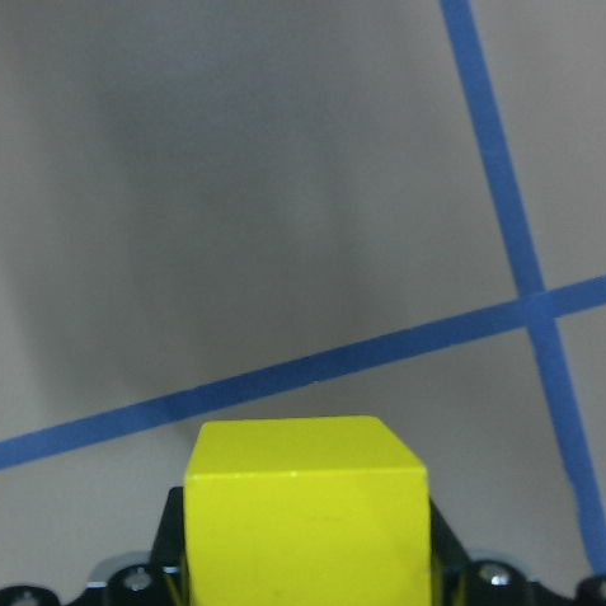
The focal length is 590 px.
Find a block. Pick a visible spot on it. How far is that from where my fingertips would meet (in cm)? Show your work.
Where the fingertips would meet: at (296, 518), depth ≈ 16.0 cm
Block: at (308, 511), depth ≈ 12.3 cm
Forward = object depth - fingertip depth = 12.3 - 16.0 = -3.7 cm
Right of the fingertips ≈ -0.1 cm
Down from the fingertips ≈ -1.5 cm
Straight-line distance = √(forward² + right² + down²) = √((-3.7)² + (-0.1)² + (-1.5)²) = 4.0 cm
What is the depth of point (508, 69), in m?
0.20
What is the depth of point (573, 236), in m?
0.20
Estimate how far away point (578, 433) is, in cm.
20.5
